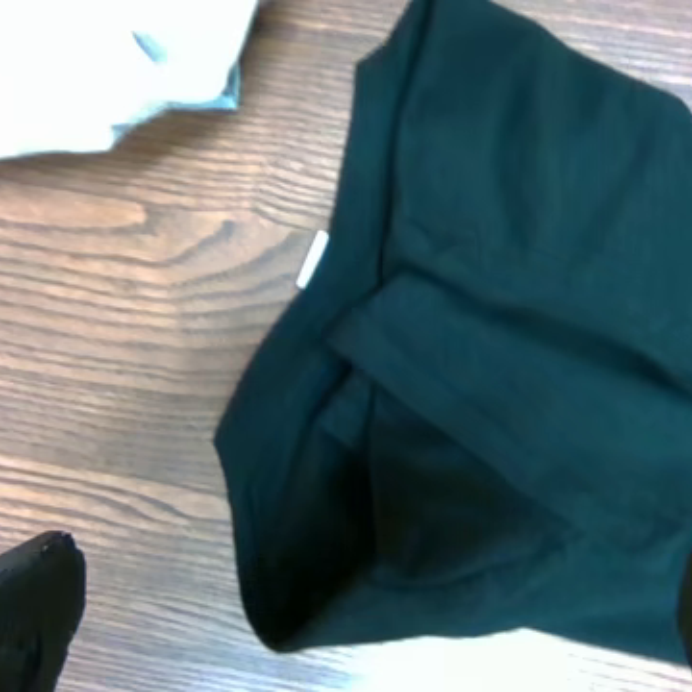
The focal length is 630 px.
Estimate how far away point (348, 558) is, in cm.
28.0
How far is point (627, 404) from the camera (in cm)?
27.2
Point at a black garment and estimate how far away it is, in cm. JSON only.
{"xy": [606, 366], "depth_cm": 27.4}
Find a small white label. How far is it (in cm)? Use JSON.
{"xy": [320, 237], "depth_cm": 27.9}
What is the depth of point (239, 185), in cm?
27.9
